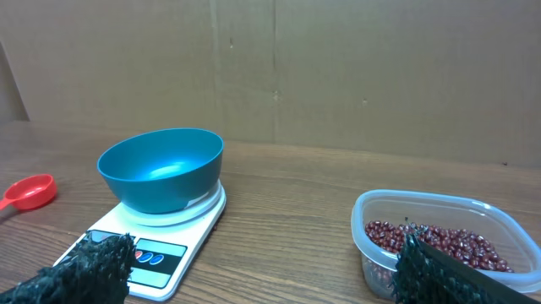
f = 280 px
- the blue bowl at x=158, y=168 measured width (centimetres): 13.6
